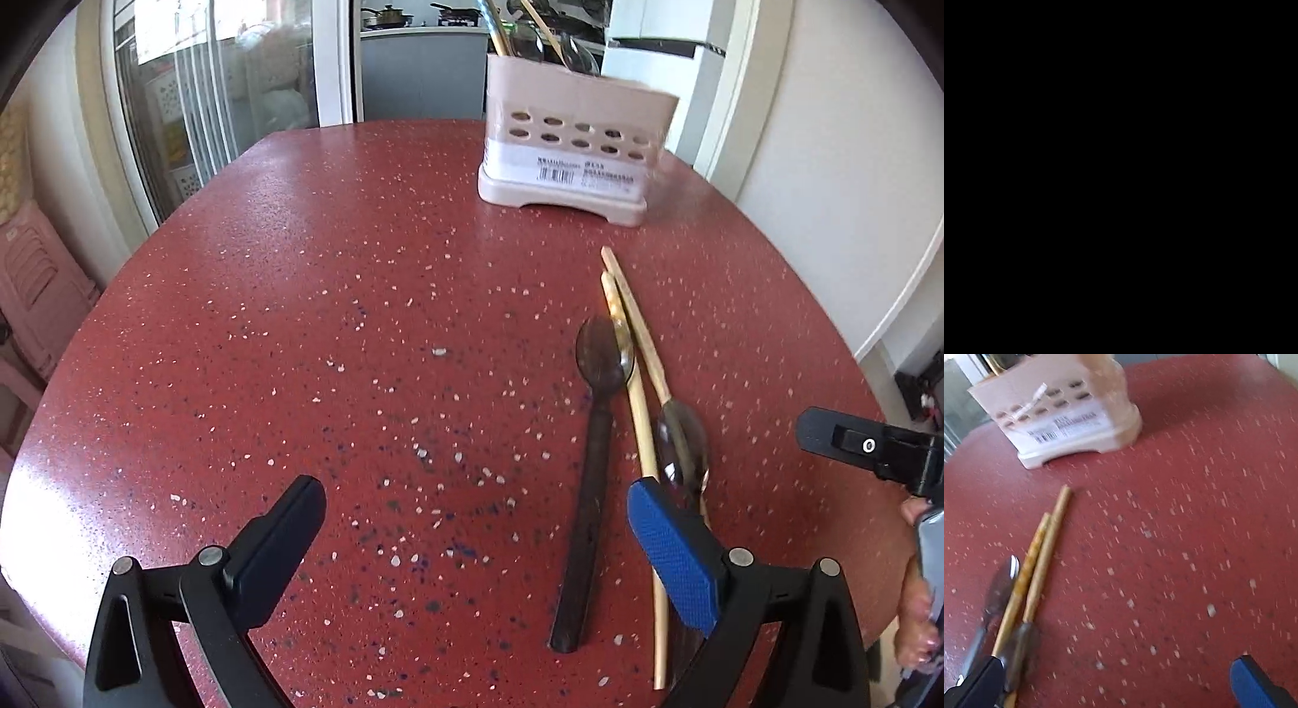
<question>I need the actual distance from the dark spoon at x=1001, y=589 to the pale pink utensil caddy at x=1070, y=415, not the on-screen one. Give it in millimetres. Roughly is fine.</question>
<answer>approx. 180 mm</answer>
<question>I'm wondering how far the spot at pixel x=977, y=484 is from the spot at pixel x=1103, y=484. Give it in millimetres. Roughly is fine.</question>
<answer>approx. 245 mm</answer>
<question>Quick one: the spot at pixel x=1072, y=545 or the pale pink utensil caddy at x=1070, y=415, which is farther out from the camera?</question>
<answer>the pale pink utensil caddy at x=1070, y=415</answer>
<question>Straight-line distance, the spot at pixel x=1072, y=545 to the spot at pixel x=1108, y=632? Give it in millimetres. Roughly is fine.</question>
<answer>approx. 81 mm</answer>
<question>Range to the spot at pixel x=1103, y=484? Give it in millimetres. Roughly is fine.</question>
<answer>approx. 246 mm</answer>
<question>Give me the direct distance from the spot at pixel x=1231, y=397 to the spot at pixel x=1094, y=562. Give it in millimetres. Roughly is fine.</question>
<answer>approx. 268 mm</answer>
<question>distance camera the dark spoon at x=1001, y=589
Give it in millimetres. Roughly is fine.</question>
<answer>approx. 191 mm</answer>
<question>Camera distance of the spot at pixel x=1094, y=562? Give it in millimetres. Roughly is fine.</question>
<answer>approx. 189 mm</answer>
